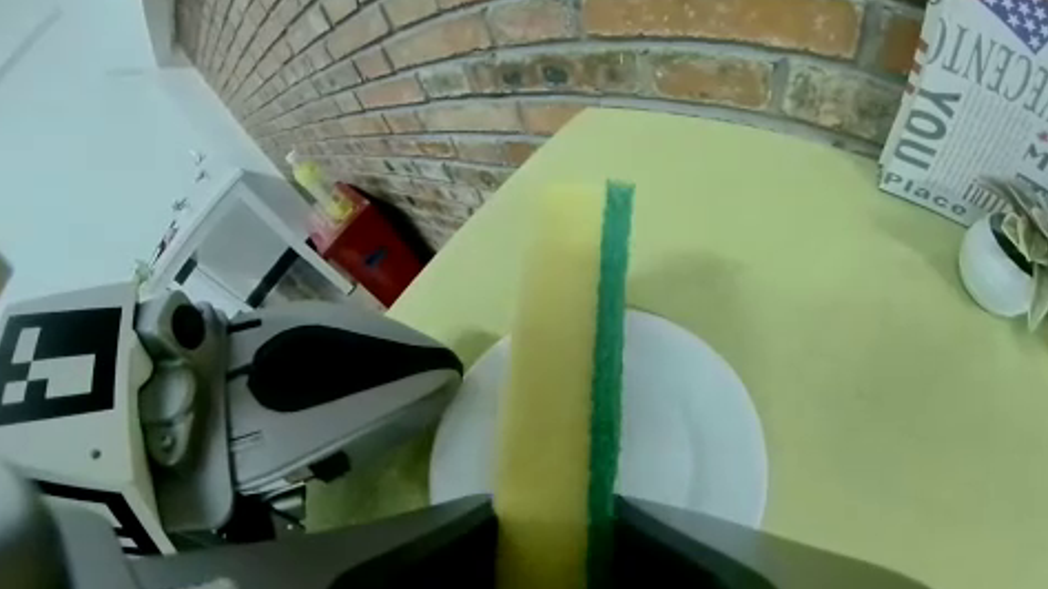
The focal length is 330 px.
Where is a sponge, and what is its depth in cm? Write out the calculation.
Location: (557, 448)
Opposite edges: (502, 411), (619, 418)
Size in the image = sqrt((619 - 502)**2 + (418 - 411)**2) = 117 px
Actual size ~ 3.4 cm
Depth = focal length * actual size / size in the image = 330 * 3.4 / 117 = 9.6 cm
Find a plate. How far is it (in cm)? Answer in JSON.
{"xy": [690, 439], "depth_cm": 14.0}
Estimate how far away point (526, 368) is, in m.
0.100
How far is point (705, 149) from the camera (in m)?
0.244
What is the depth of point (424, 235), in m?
0.969
